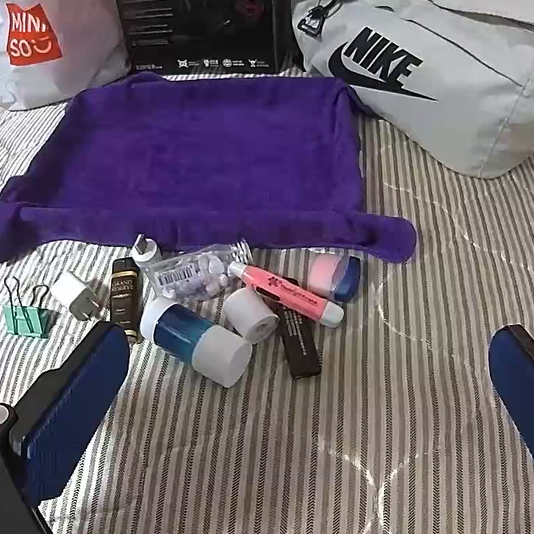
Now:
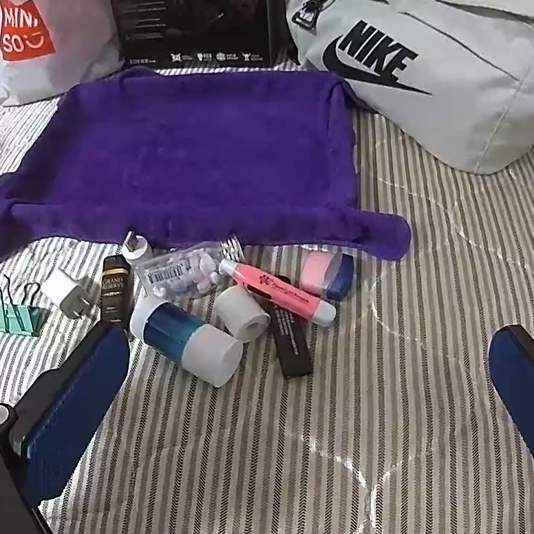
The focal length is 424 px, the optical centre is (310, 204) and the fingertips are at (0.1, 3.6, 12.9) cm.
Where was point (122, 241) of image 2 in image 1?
[132, 243]
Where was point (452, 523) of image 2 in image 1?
[459, 520]
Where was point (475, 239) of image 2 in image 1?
[479, 242]
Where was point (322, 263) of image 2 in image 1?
[330, 266]
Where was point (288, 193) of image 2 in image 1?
[294, 197]
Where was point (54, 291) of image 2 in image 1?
[63, 293]
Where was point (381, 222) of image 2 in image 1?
[387, 225]
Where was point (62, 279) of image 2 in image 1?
[71, 281]
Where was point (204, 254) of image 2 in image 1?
[213, 257]
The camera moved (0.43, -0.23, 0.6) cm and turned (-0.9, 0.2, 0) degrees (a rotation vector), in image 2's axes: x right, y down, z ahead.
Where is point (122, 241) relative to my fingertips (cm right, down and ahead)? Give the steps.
Match in image 1: (132, 243)
Lens distortion: too large to triangulate
Estimated depth: about 34.1 cm
Right of the camera: about -16.2 cm
Down from the camera: about 3.2 cm
Offset = (right, down, depth) - fingertips = (-16.2, 3.2, 34.1) - (0.1, 3.6, 12.9) = (-16.3, -0.4, 21.2) cm
Between the fingers? no
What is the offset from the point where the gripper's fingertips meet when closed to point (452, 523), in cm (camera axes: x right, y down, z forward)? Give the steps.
Match in image 1: (459, 520)
Lens distortion: large, but it has little effect on this depth
With the camera's turn undone = (459, 520) rotated by (0.9, -0.2, 0) degrees = (456, 509)
Disparity in y = 509 - 523 = -14 px
Pixels from centre = 509 - 204 = 305 px
Depth = (focal length * move down - pixels from centre * move ahead) / disparity = (424 * (-0.23) - 305 * 0.6) / (-14) = (-97.52 - 183) / (-14) = -280.52 / (-14) = 20.0 cm
Right of the camera: about 9.0 cm
Down from the camera: about 20.1 cm
Offset = (right, down, depth) - fingertips = (9.0, 20.1, 20.0) - (0.1, 3.6, 12.9) = (8.9, 16.5, 7.1) cm
Between the fingers? no
